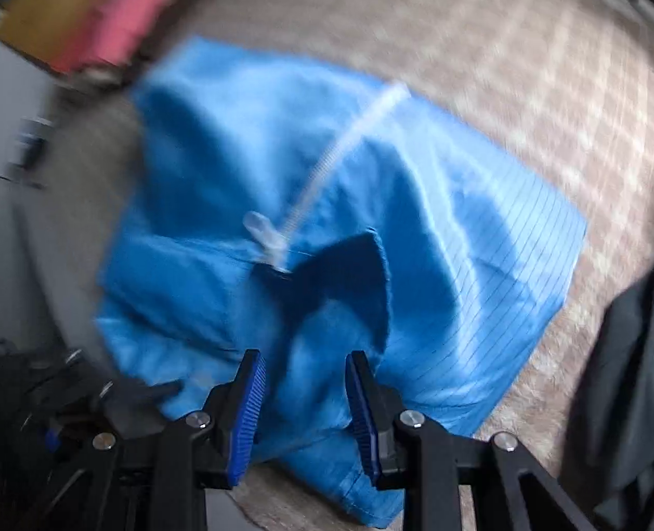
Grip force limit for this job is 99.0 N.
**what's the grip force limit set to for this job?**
99.0 N

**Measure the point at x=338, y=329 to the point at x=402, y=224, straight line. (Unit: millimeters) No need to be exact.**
65

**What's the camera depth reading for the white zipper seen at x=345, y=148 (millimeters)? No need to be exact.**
177

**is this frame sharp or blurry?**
It's blurry across most of the scene, while the gripper jaws look fairly sharp.

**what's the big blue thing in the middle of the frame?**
It's a piece of blue fabric, likely a garment or cloth bag, with a white zipper on it.

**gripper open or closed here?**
It's open, with a clear gap between the two jaws.

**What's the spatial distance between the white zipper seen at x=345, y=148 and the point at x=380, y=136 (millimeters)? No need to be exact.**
23

